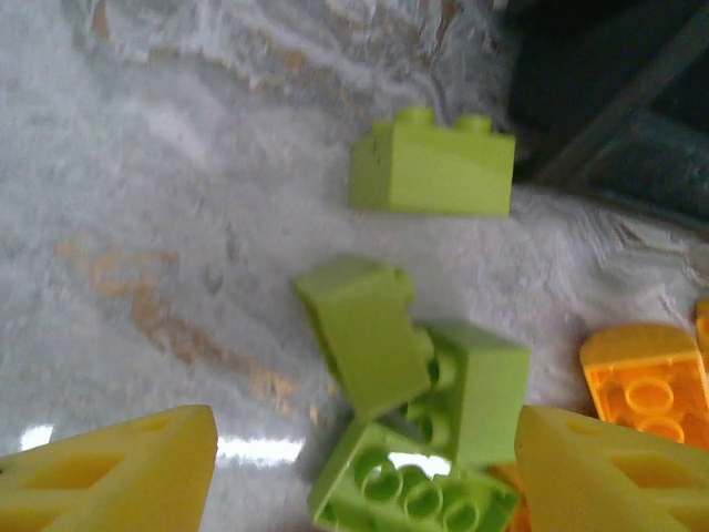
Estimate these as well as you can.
(1) What's the z-distance of the orange brick located at (643,382) from the camera, in mm?
Solution: 137 mm.
(2) What's the z-distance of the spot at pixel (533,172) from the camera, in mm?
Solution: 110 mm.
(3) What's the z-distance of the spot at pixel (637,303) from the camera, in mm?
Solution: 165 mm.
